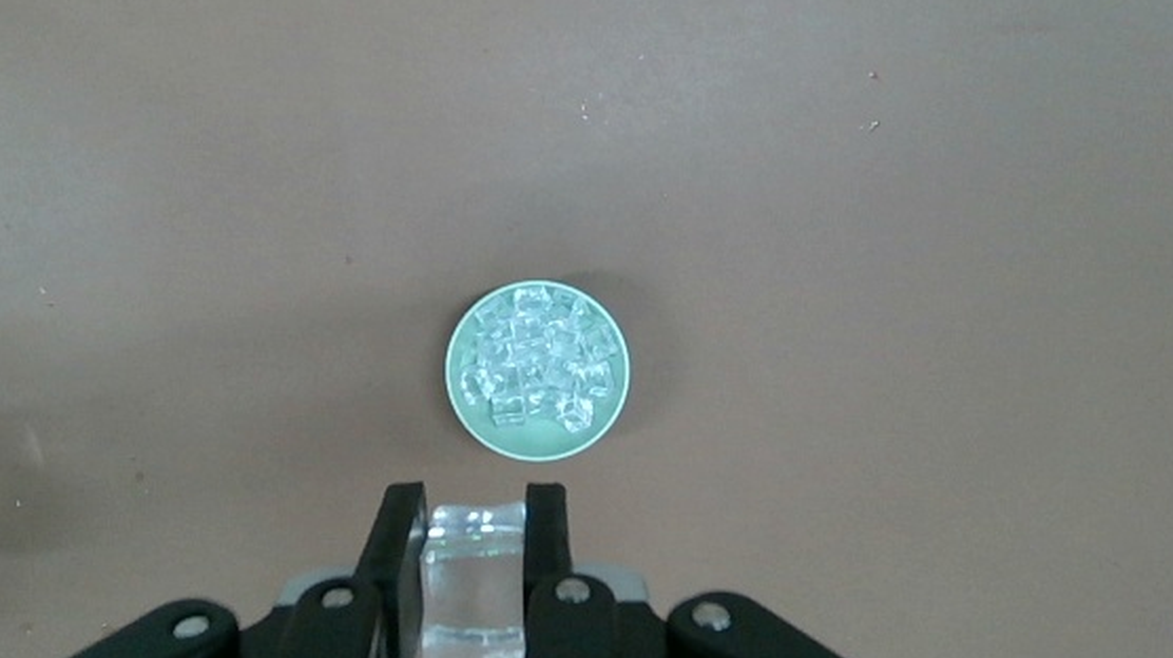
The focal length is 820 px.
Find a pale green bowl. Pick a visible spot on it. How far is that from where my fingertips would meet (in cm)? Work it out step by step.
Where the fingertips would meet: pixel (474, 528), depth ≈ 16.4 cm
Pale green bowl: pixel (539, 439), depth ≈ 61.4 cm
Forward = object depth − fingertip depth = 61.4 − 16.4 = 45.0 cm
Right of the fingertips ≈ 1.9 cm
Down from the fingertips ≈ 9.7 cm
Total distance = √(forward² + right² + down²) = √(45.0² + 1.9² + 9.7²) = 46.1 cm
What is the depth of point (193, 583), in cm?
66.9
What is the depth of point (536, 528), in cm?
13.8
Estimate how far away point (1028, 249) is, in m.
0.630
